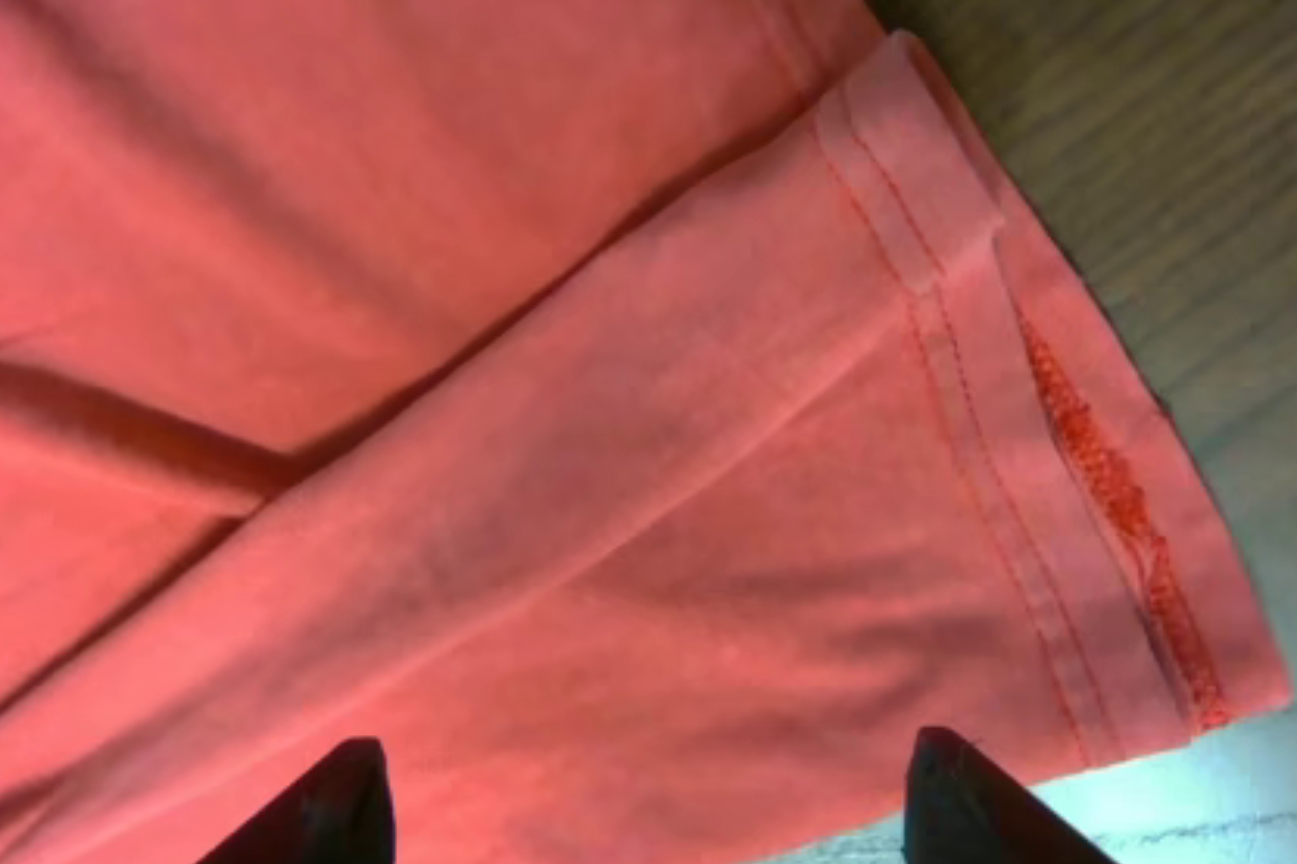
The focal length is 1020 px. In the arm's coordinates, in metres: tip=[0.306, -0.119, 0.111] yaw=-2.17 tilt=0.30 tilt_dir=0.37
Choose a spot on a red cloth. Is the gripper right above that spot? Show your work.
Red cloth: pixel (385, 329)
Going straight down, the gripper lands at: (793, 463)
Offset right in the image ≈ -0.092 m
Offset up in the image ≈ 0.024 m
Image right, in the arm's axes = (cos(yaw), sin(yaw)) = (cos(-2.17), sin(-2.17)) = (-0.564, -0.826)
Image up, in the arm's axes = (-sin(yaw), cos(yaw)) = (0.826, -0.564)
Move = offset right × image right + offset up × image up = -0.092 × (-0.564, -0.826) + 0.024 × (0.826, -0.564) = (0.072, 0.062) m
Target = tip + move = (0.306, -0.119) + (0.072, 0.062) = (0.378, -0.057) m
Length of the move = √(0.072² + 0.062²) = 0.095 m
Lined up (within 0.02 m)? 0.095 ≥ 0.02, so no
